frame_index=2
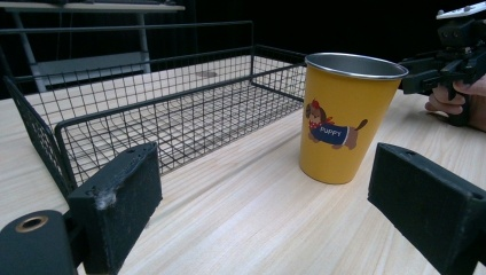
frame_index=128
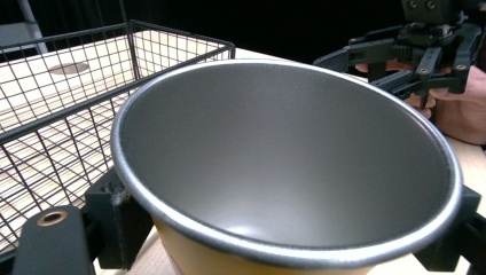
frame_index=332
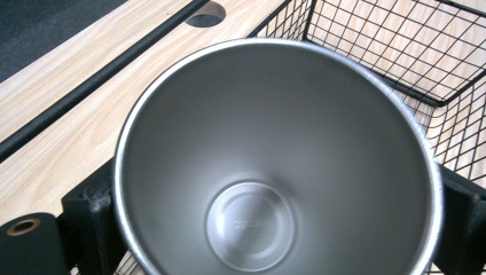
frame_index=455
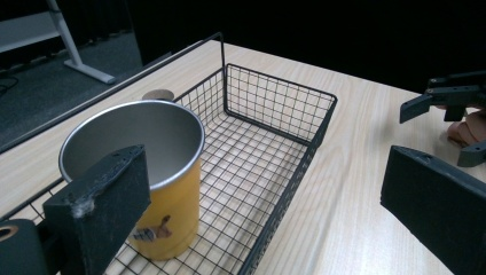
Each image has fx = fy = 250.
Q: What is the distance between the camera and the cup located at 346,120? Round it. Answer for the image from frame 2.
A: 8 inches
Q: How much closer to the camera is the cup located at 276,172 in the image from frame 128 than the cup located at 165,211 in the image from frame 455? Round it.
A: 2 inches
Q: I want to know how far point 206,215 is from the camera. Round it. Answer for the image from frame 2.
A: 8 inches
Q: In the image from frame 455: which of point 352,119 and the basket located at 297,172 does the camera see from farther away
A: Point 352,119
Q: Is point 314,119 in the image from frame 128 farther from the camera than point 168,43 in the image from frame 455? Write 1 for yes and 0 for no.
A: 0
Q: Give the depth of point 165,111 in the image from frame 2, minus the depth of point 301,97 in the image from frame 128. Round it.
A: 11 inches
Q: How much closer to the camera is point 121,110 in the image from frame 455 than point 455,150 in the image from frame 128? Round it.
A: 3 inches
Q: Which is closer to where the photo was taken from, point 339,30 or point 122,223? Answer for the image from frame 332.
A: Point 122,223
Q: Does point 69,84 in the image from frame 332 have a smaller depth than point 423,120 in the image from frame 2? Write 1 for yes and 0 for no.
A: 1
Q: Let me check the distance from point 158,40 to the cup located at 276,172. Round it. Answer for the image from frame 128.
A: 19 inches
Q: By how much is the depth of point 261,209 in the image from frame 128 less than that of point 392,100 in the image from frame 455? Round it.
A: 12 inches
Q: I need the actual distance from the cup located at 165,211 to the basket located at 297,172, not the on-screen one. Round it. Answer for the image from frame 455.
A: 4 inches
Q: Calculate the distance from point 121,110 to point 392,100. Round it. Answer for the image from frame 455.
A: 16 inches
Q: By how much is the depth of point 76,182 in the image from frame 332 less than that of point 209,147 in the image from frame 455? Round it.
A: 5 inches
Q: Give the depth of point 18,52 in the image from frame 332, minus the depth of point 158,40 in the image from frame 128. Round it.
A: 26 inches
